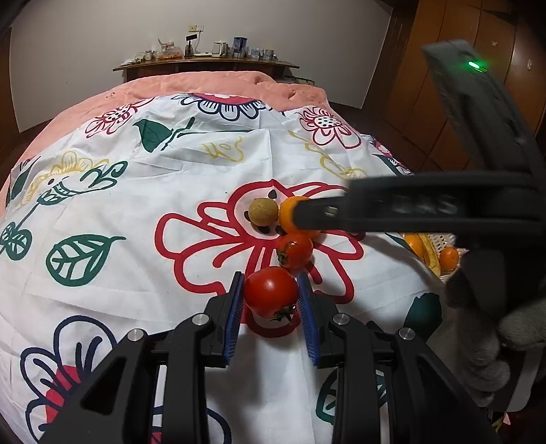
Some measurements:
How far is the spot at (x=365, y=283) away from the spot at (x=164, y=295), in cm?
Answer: 14.7 centimeters.
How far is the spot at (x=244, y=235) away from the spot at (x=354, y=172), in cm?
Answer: 34.4 centimeters.
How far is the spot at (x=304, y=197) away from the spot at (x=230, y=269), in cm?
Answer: 9.3 centimeters.
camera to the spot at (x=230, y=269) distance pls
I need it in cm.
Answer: 15.7 centimeters.
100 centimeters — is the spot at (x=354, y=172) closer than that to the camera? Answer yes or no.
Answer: Yes.
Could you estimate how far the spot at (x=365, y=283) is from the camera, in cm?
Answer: 15.8 centimeters.
